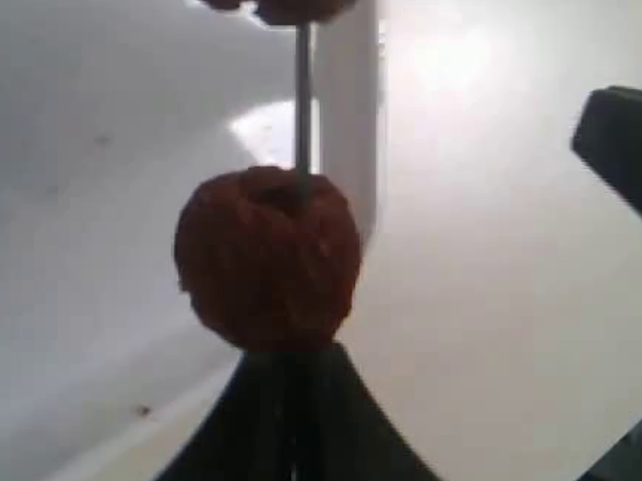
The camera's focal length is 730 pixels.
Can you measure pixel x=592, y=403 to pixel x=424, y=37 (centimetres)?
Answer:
35.6
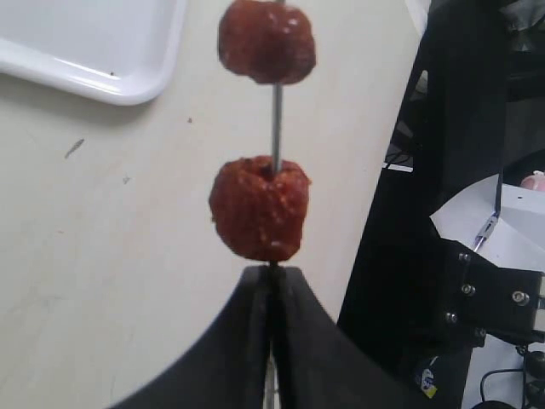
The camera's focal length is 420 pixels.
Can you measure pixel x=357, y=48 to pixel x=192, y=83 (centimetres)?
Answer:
15.2
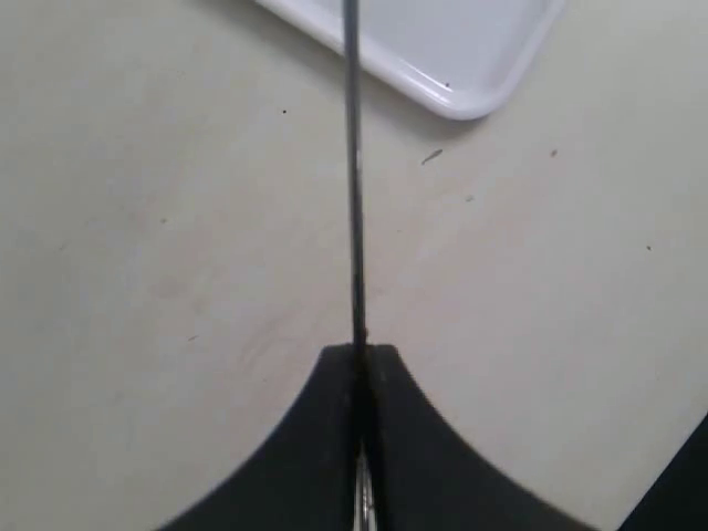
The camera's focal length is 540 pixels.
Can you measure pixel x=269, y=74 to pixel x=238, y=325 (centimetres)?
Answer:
13.5
